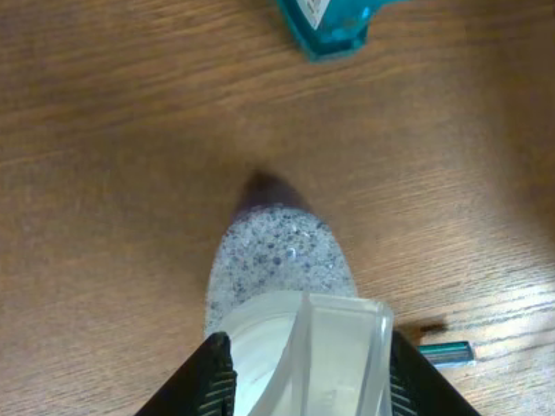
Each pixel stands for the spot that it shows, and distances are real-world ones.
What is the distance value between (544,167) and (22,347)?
0.28m

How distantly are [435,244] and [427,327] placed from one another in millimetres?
46

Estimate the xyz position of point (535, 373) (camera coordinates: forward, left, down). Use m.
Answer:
(0.244, -0.146, 0.094)

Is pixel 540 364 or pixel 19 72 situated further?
pixel 540 364

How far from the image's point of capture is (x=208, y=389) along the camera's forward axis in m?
0.07

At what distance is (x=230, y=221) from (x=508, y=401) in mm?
187

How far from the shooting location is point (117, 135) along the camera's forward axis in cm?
22.0

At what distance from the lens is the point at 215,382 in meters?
0.08

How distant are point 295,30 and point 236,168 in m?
0.07

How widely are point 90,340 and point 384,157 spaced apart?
177 millimetres

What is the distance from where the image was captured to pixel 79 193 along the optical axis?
0.23m

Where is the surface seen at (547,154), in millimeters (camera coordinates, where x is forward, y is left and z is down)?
(223, -142, -28)

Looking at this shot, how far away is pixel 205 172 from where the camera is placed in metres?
0.22

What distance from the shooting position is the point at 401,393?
2.88 inches

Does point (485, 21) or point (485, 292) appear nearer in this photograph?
point (485, 21)

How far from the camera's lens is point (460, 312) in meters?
0.24

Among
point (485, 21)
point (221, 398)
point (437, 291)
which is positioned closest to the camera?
point (221, 398)

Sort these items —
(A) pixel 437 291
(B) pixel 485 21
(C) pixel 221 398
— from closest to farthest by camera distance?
(C) pixel 221 398
(B) pixel 485 21
(A) pixel 437 291

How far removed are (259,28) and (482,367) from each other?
216mm

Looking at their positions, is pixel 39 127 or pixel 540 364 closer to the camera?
pixel 39 127

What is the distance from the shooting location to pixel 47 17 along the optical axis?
21.1 cm

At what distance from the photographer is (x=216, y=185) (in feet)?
0.74

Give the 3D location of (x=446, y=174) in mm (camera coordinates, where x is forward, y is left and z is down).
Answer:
(225, -88, -17)
